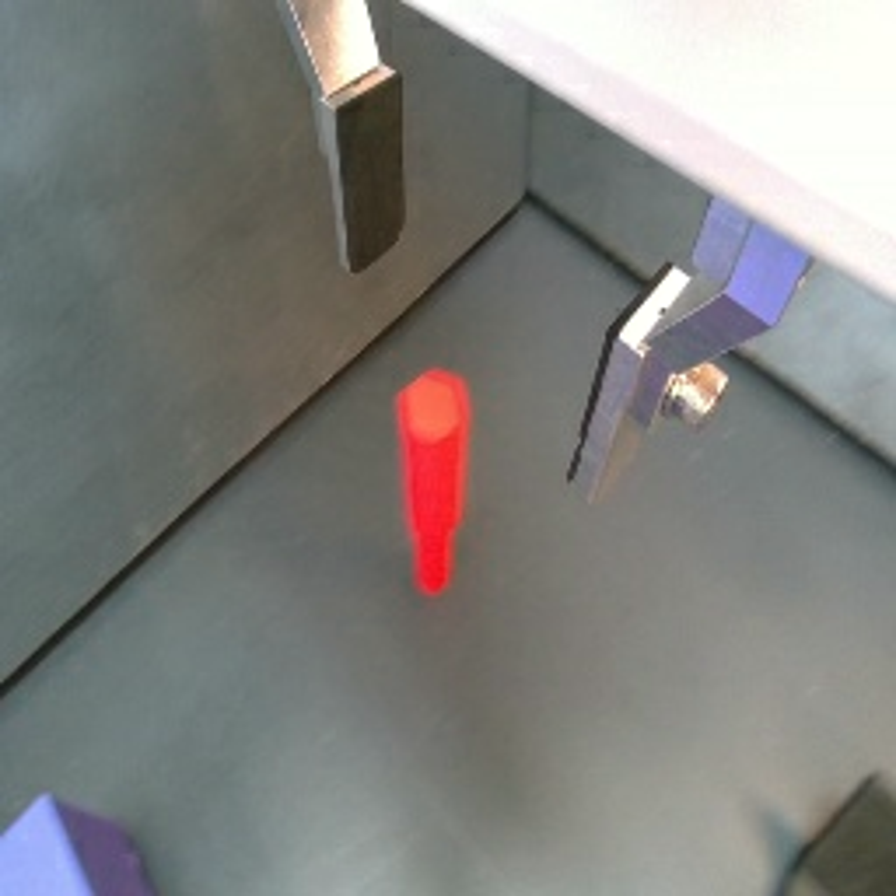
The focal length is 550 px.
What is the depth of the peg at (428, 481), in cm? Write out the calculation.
Real span ≈ 2.2 cm
Opposite edges: (404, 481), (463, 481)
Span in pixels = 463 − 404 = 59 px
Depth = focal length × real span / span in pixels = 550 × 2.2 / 59 = 20.5 cm
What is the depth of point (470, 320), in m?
0.342
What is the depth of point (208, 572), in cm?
26.7
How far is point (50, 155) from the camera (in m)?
0.235
